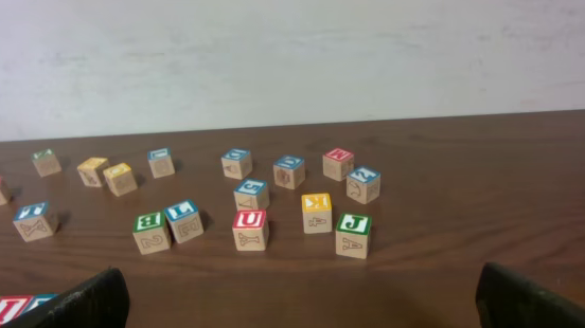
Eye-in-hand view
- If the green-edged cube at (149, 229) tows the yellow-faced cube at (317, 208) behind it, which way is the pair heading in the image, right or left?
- left
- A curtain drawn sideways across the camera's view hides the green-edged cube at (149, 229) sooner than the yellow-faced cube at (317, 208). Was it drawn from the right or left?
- left
